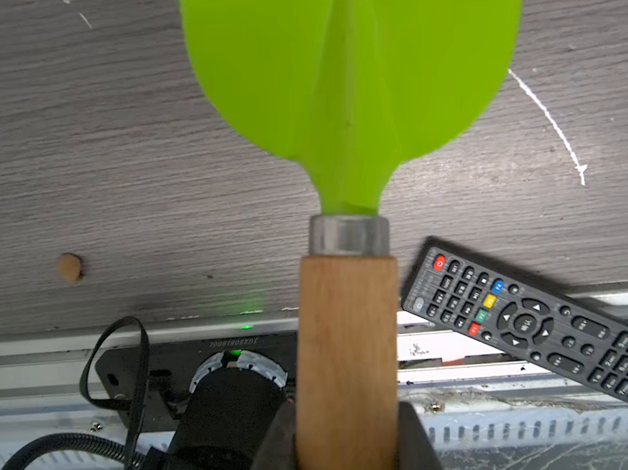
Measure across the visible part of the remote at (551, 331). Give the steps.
Physical span ≈ 4.2 cm
Edge pixels: (537, 365), (566, 298)
Span in pixels = √((566 - 537)² + (365 - 298)²) = 73 px
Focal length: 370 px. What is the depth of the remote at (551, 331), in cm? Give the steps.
Depth = focal length · physical span / span in pixels = 370 · 4.2 / 73 = 21.3 cm
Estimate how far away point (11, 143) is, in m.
0.194
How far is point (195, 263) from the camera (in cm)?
22.2
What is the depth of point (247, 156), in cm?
19.4
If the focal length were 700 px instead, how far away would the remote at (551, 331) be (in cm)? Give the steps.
Depth = focal length · physical span / span in pixels = 700 · 4.2 / 73 = 40.3 cm
